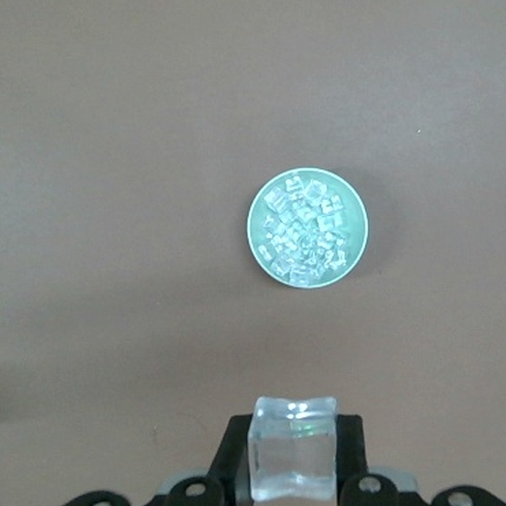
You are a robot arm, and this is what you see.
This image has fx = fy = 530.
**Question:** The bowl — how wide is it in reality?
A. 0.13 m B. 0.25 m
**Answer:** A. 0.13 m

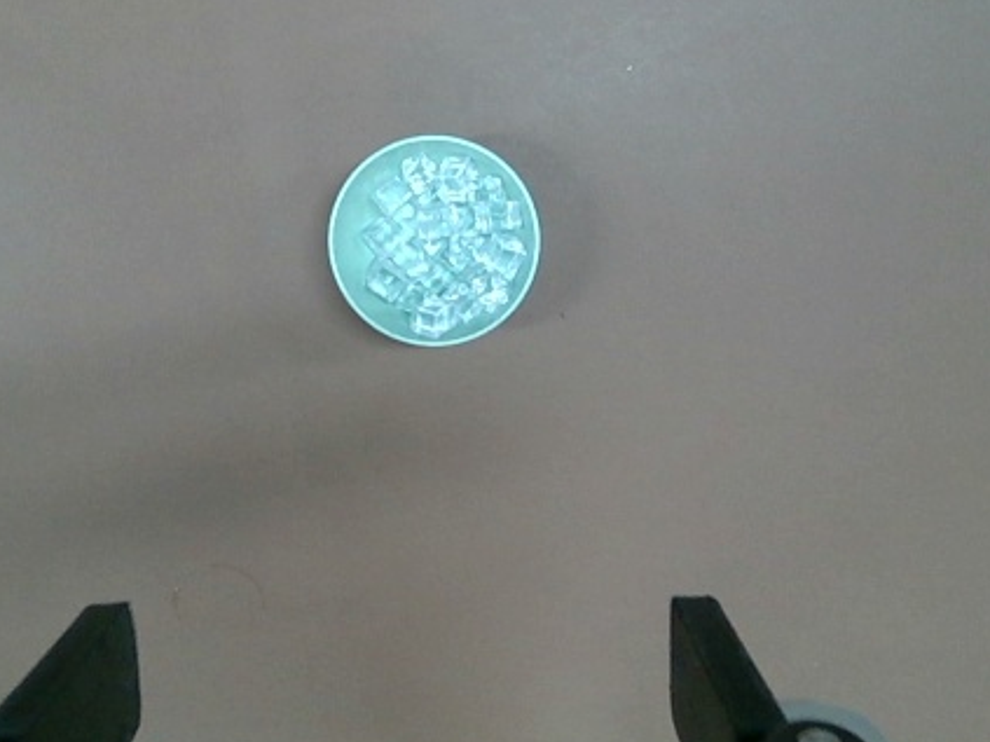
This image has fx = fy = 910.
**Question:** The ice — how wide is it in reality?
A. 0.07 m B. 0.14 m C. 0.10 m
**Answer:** C. 0.10 m

